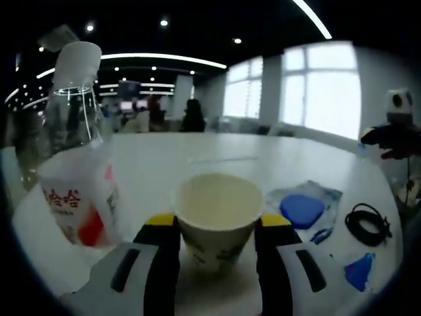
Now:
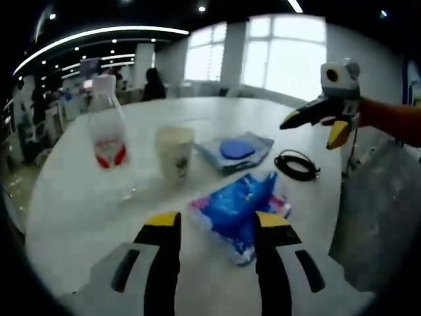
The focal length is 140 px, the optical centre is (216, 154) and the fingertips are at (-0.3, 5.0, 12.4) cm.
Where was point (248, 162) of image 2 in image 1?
[323, 231]
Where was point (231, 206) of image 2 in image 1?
out of view
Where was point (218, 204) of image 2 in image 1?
out of view
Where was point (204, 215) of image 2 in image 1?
out of view
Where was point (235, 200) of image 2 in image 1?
out of view
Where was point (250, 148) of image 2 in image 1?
[319, 207]
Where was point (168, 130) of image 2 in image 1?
[206, 178]
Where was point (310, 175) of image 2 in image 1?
[381, 237]
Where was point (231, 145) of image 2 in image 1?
[297, 203]
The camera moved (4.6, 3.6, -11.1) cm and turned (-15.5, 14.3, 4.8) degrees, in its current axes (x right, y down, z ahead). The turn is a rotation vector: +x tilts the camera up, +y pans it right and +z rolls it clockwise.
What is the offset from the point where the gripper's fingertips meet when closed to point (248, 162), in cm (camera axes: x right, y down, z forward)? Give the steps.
Match in image 1: (323, 231)
Lens distortion: too large to triangulate
Estimated depth ≈ 29.8 cm
Right of the camera ≈ 7.0 cm
Down from the camera ≈ 1.7 cm
From the fingertips = (right, down, depth) - fingertips = (7.0, 1.7, 29.8) - (-0.3, 5.0, 12.4) = (7.3, -3.3, 17.4) cm
Between the fingers? no
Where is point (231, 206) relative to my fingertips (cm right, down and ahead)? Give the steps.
Match in image 1: out of view, so can't triangulate
Estimated depth ≈ 16.5 cm
Right of the camera ≈ 1.9 cm
Down from the camera ≈ 6.4 cm
From the fingertips = (right, down, depth) - fingertips = (1.9, 6.4, 16.5) - (-0.3, 5.0, 12.4) = (2.2, 1.4, 4.1) cm
Between the fingers? no
